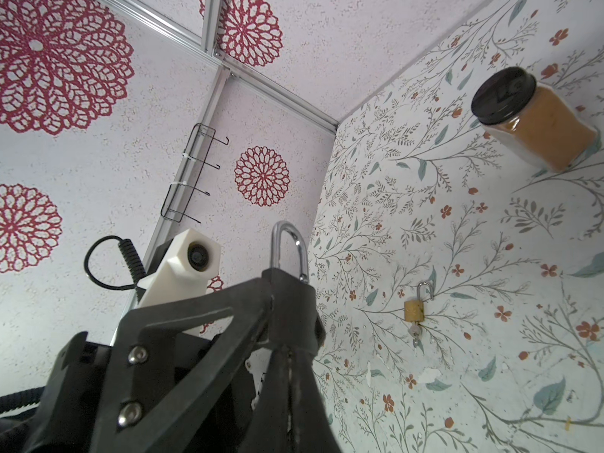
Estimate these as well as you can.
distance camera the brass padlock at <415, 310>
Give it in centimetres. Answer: Around 33.8 cm.
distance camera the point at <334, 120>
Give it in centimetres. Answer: Around 83.2 cm.
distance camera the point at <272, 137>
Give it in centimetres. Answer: Around 76.8 cm.
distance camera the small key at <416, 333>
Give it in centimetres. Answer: Around 33.3 cm.
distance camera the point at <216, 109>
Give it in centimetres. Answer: Around 69.9 cm.
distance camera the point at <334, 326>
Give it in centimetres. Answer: Around 49.0 cm.
